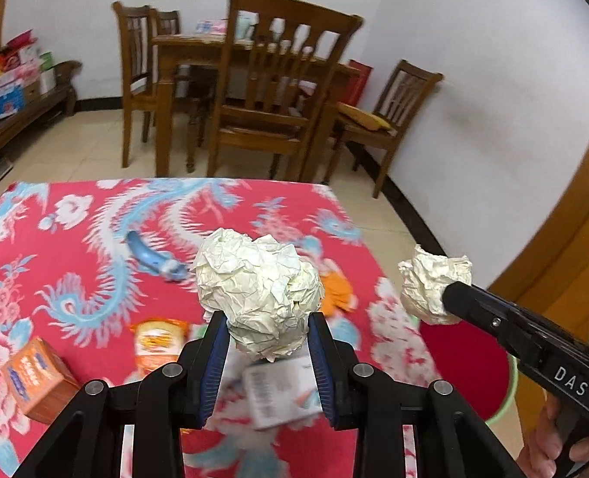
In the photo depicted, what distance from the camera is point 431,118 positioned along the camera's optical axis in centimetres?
133.4

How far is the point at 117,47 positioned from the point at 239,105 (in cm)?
179.4

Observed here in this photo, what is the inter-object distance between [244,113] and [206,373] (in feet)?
3.02

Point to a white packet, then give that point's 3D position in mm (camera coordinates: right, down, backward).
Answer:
(281, 391), at (-8, 114, -177)

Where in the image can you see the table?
(60, 257)

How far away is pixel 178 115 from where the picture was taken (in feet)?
6.17

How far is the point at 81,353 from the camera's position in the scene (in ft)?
0.52

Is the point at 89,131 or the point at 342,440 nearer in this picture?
the point at 342,440

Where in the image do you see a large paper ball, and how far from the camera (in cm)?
(260,292), 10.3 cm

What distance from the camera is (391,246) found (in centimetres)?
138.5

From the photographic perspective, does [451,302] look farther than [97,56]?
No

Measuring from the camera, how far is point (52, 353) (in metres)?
0.12

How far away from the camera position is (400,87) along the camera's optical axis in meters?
1.43

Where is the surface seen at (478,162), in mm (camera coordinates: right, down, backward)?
(920, -383, -1060)

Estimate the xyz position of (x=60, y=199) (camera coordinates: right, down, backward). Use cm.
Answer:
(-32.2, -6.0, -26.5)

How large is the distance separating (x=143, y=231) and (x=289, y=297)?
0.25 meters

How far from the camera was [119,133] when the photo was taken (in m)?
1.53

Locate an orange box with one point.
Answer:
(38,378)

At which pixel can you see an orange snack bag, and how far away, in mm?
(160, 339), 178 mm

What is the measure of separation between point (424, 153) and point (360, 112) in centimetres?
45.6

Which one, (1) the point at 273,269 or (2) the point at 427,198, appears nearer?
(1) the point at 273,269

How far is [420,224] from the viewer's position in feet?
4.81
